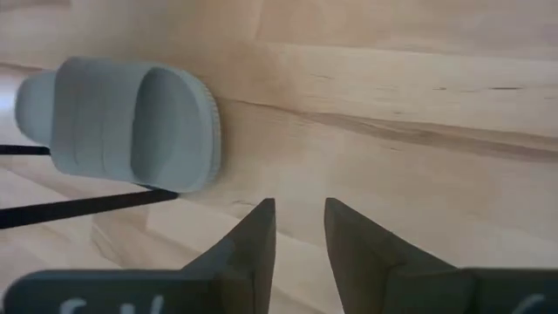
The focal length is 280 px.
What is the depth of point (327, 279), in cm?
20.2
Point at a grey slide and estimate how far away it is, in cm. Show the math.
Pixel: (123, 116)
Endpoints: (110, 179), (129, 61)
Span in pixels = √((129 − 110)² + (179 − 61)²) = 120 px
Real span ≈ 9.4 cm
Depth = focal length × real span / span in pixels = 280 × 9.4 / 120 = 21.9 cm
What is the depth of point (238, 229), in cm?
7.6
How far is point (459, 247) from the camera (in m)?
0.17
